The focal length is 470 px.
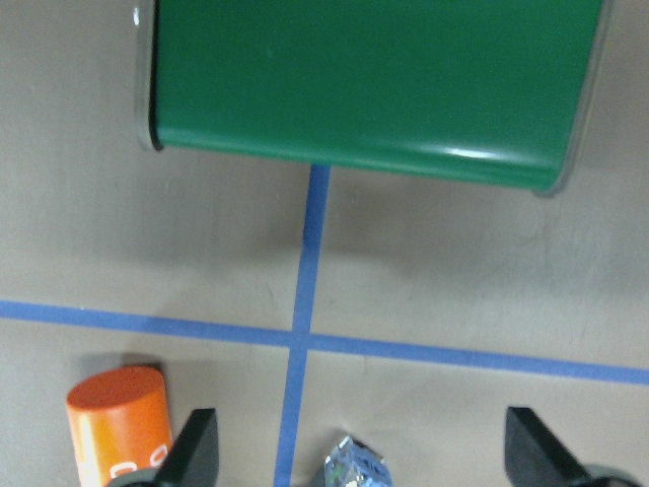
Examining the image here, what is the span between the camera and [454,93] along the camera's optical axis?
0.165 m

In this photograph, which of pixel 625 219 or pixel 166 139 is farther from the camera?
pixel 625 219

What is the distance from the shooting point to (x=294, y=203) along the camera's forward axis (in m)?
0.242

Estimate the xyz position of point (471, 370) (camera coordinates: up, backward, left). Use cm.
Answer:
(-7.3, -26.7, -8.1)

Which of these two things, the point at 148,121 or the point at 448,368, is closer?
the point at 148,121

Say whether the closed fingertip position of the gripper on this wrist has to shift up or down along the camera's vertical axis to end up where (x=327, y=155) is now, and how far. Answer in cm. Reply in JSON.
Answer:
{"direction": "up", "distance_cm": 9.0}

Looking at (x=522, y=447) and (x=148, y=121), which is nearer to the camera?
(x=522, y=447)

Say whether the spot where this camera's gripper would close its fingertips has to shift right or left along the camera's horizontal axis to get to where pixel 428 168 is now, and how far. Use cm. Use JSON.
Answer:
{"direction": "right", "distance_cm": 2.5}

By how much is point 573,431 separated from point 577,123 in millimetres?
198

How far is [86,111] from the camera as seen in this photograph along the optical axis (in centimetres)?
22.8

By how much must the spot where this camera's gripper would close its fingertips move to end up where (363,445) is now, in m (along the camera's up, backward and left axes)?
(-0.059, -0.112, -0.008)

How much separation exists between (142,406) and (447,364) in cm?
16.2

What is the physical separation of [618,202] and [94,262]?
10.95 inches

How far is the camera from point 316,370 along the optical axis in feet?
0.861

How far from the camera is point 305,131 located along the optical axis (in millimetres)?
167

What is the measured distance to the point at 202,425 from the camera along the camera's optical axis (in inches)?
5.14

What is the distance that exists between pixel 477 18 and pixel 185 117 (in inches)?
4.18

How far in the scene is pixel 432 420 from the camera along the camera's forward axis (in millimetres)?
273

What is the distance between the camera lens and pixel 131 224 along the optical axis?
241 millimetres

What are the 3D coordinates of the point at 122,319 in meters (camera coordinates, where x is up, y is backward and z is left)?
(-0.041, -0.251, 0.111)

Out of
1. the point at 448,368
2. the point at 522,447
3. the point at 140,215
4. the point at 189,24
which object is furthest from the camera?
the point at 448,368

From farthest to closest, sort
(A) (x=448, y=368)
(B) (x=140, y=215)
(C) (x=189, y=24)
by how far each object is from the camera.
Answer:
1. (A) (x=448, y=368)
2. (B) (x=140, y=215)
3. (C) (x=189, y=24)

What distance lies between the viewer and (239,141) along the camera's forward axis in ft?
0.552

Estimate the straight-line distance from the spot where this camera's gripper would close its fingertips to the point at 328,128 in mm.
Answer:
100

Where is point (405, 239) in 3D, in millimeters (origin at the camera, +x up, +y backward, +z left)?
(2, -248, -40)

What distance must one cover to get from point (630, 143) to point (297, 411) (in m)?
0.230

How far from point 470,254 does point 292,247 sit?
95 mm
